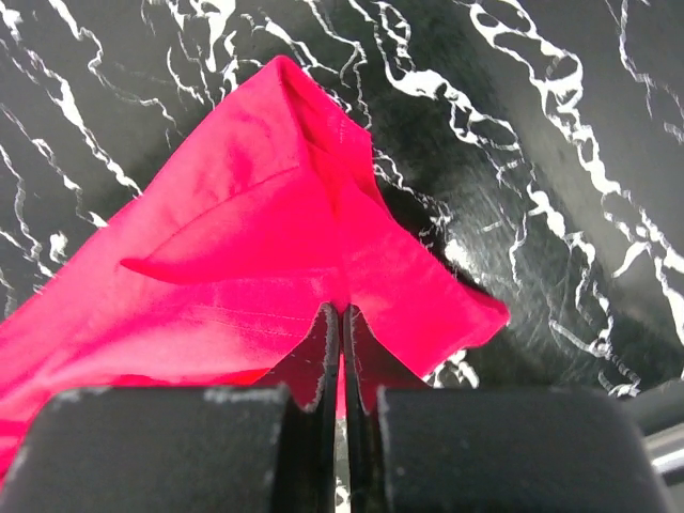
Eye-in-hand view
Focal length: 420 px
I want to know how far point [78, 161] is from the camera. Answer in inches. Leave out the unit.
11.6
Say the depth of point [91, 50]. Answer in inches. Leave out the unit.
11.0
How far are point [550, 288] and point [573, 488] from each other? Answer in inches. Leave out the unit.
9.8
